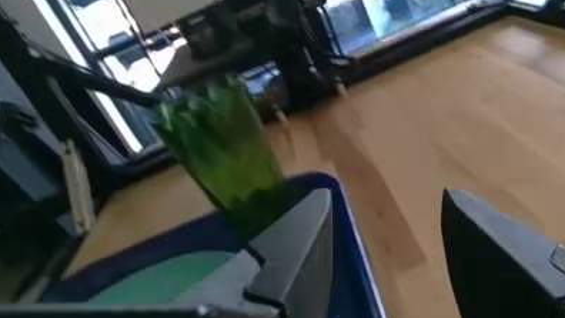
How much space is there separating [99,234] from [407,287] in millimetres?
480

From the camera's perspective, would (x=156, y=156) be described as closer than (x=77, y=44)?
Yes

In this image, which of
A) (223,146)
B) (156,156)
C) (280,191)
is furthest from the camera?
(156,156)

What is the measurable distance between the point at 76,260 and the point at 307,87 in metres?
0.408

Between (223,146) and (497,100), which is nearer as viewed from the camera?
(223,146)

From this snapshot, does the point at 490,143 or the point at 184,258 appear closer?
the point at 490,143

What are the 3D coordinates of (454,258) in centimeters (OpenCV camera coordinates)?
(3.6, 2.1, 9.3)

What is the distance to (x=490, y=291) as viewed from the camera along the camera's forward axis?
0.077 m

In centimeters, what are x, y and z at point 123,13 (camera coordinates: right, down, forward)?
(-110.9, -103.4, 338.3)

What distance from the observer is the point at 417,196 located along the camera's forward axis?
42.4 centimetres

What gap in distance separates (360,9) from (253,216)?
9.577 feet

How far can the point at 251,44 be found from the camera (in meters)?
0.581

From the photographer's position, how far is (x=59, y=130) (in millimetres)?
728

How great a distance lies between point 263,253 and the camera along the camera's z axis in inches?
2.89

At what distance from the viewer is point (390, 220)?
41.5cm

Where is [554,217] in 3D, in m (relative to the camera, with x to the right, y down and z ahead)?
(0.203, 0.044, 0.323)

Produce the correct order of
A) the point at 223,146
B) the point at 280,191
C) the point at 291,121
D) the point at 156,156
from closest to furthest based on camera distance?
the point at 223,146 → the point at 280,191 → the point at 291,121 → the point at 156,156

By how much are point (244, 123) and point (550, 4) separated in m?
0.498

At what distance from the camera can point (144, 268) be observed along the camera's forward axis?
1.741ft

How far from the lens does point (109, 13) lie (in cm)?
339.9

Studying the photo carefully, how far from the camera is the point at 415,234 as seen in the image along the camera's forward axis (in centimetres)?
38.2

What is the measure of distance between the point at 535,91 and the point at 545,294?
0.500 m

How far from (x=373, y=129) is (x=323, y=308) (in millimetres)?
511
